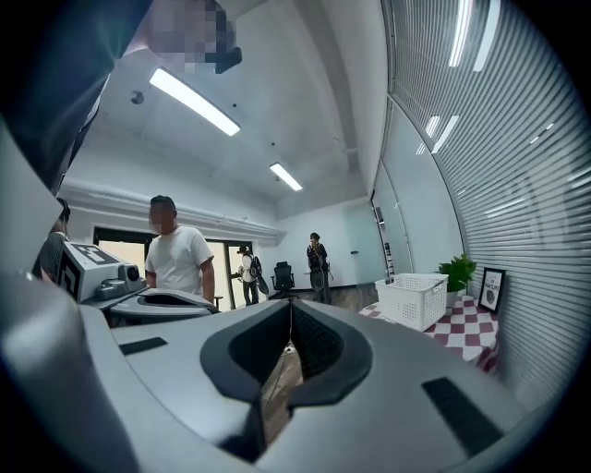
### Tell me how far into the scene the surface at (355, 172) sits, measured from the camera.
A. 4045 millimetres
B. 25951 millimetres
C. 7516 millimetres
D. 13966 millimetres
A. 4045 millimetres

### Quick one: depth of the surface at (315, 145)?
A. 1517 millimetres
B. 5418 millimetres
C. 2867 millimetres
C. 2867 millimetres

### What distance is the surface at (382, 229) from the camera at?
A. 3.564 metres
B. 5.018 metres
A. 3.564 metres

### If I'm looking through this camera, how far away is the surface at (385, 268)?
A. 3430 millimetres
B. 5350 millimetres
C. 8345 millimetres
A. 3430 millimetres

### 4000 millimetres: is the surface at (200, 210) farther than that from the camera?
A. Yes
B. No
B. No

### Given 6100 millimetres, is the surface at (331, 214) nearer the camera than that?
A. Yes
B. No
A. Yes

